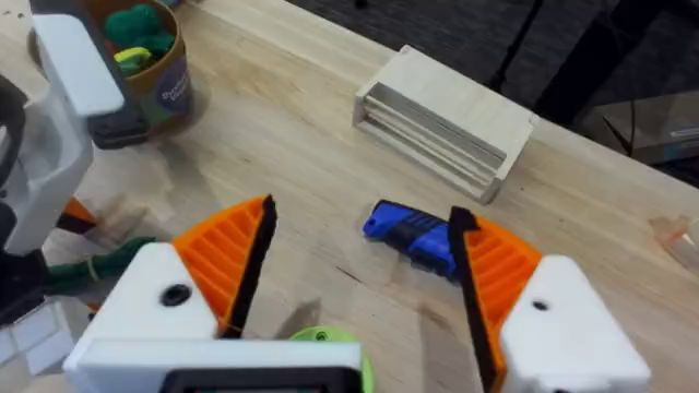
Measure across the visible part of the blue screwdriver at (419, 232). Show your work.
Actual size ≈ 4.7 cm
Opposite edges: (408, 257), (429, 213)
Size in pixels = √((429 - 408)² + (257 - 213)²) = 49 px
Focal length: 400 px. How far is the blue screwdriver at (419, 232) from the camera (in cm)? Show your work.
Distance from the camera = focal length × actual size / size in pixels = 400 × 4.7 / 49 = 38.4 cm
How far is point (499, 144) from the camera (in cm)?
42.4
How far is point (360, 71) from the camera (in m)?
0.54
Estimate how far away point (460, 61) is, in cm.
190.1
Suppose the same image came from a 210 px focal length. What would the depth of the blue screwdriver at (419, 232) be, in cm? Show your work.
Distance from the camera = focal length × actual size / size in pixels = 210 × 4.7 / 49 = 20.1 cm
